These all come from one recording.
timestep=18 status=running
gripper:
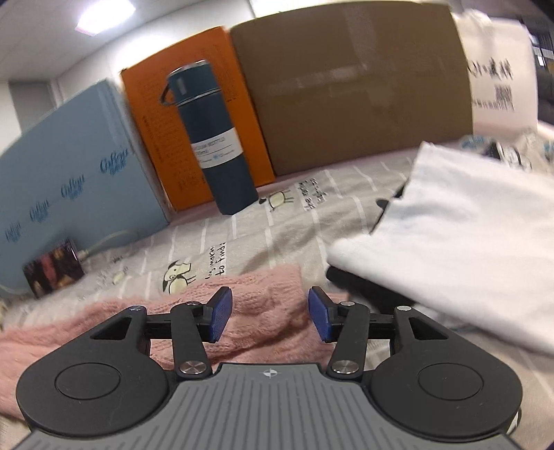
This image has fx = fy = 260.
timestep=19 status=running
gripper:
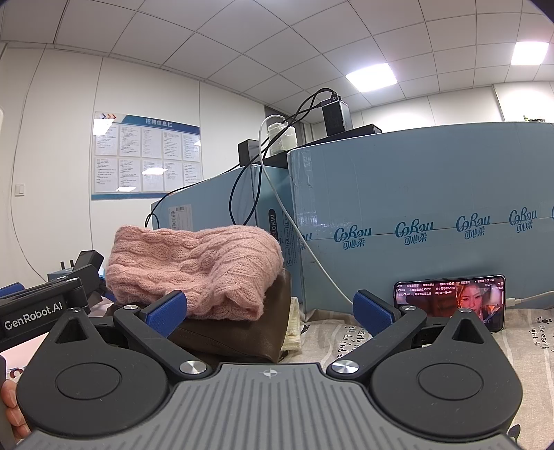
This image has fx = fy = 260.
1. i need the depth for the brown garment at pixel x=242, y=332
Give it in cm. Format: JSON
{"value_cm": 23.4}
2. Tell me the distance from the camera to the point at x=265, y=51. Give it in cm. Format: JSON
{"value_cm": 215.3}
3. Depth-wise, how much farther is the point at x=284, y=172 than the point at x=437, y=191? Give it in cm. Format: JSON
{"value_cm": 20.7}
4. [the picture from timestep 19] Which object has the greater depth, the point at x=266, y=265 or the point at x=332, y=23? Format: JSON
{"value": "point at x=332, y=23"}
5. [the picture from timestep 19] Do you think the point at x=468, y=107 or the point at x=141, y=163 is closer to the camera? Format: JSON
{"value": "point at x=141, y=163"}
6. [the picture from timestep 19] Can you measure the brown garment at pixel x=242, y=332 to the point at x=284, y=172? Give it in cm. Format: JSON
{"value_cm": 33.2}
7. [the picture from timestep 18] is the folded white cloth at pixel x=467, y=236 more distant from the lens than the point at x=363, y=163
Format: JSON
{"value": false}
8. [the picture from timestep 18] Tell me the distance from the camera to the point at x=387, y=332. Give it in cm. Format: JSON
{"value_cm": 8.1}
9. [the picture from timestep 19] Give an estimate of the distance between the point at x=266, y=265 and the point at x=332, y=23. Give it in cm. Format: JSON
{"value_cm": 243.5}
